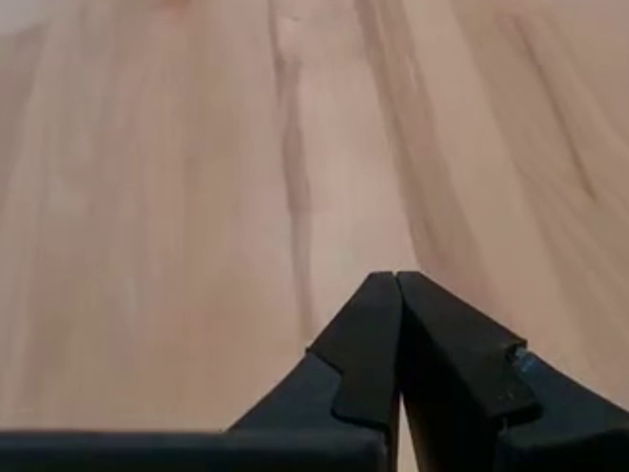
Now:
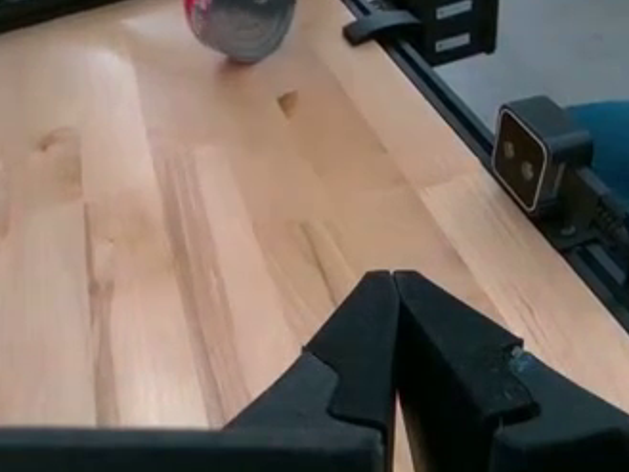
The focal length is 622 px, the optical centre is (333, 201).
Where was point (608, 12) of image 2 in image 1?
out of view
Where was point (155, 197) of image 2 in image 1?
out of view
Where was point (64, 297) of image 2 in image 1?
[249, 71]
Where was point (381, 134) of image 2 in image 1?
out of view
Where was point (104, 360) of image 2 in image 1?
[293, 135]
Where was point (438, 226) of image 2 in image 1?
out of view
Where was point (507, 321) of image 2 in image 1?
out of view
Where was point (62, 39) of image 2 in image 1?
out of view
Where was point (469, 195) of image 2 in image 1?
out of view
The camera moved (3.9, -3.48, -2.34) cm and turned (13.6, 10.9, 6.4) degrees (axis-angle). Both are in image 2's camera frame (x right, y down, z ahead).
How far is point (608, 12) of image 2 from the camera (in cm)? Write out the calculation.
In image 1: out of view, so can't triangulate
Depth by eye ≈ 210.8 cm
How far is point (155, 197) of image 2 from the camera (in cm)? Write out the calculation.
In image 1: out of view, so can't triangulate
Depth by eye ≈ 38.3 cm
